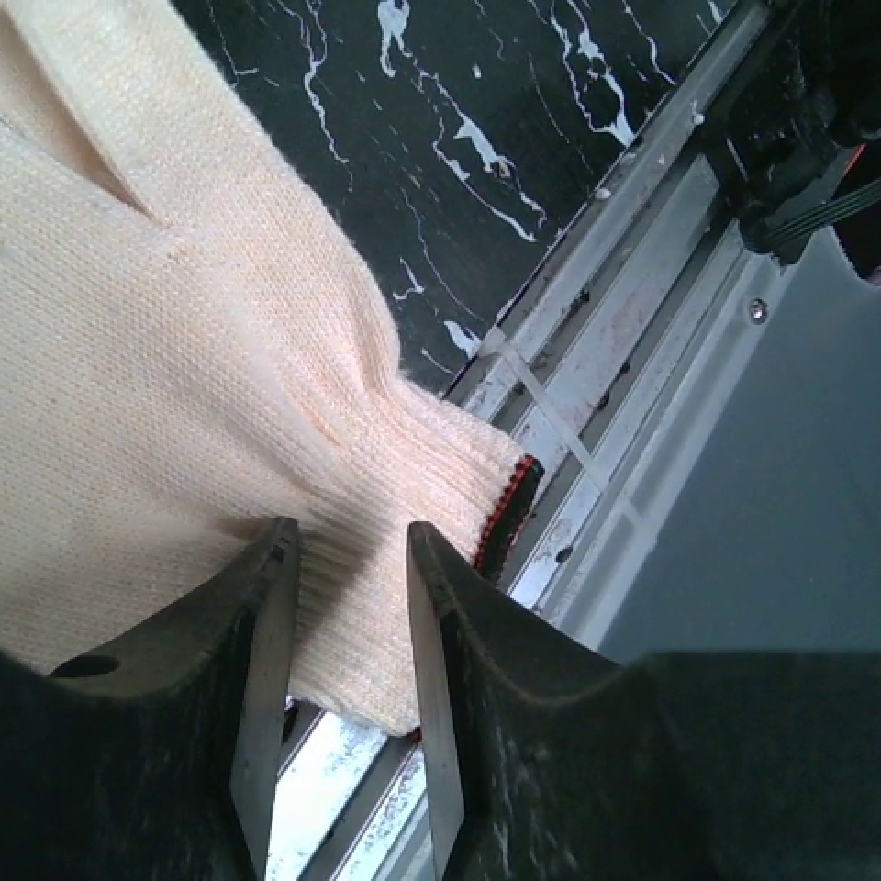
> How distant is the cream glove at x=57, y=331 from the gripper fingertips?
[A] 4.4 centimetres
[B] 6.9 centimetres
[B]
